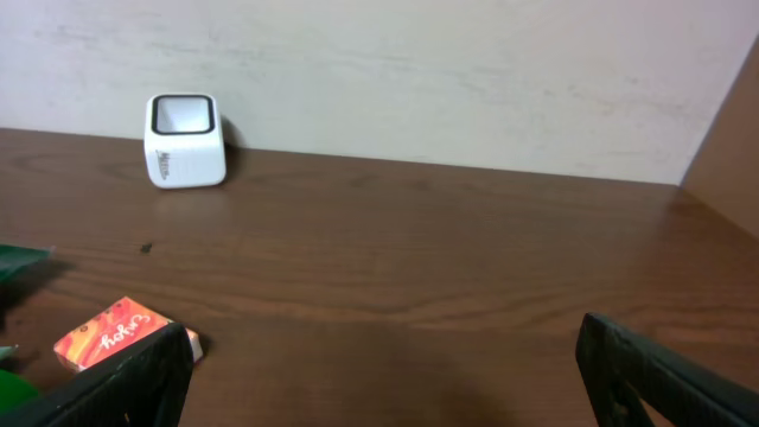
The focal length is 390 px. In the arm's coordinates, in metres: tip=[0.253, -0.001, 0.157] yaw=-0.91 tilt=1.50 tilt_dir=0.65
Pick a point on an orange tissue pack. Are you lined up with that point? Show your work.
Orange tissue pack: pixel (127, 322)
Where the gripper would land if lowered straight down: below the image
Gap right in the image ≈ -0.161 m
Gap up in the image ≈ 0.125 m
Image right, in the arm's axes = (cos(yaw), sin(yaw)) = (cos(-0.91), sin(-0.91)) = (0.614, -0.790)
Image up, in the arm's axes = (-sin(yaw), cos(yaw)) = (0.790, 0.614)
Move = gap right × image right + gap up × image up = -0.161 × (0.614, -0.790) + 0.125 × (0.790, 0.614) = (0.000, 0.204) m
Goal = tip + move = (0.253, -0.001) + (0.000, 0.204) = (0.253, 0.203) m
Length of the move = √(0.000² + 0.204²) = 0.204 m
Lined up (within 0.02 m)? 0.204 ≥ 0.02, so no
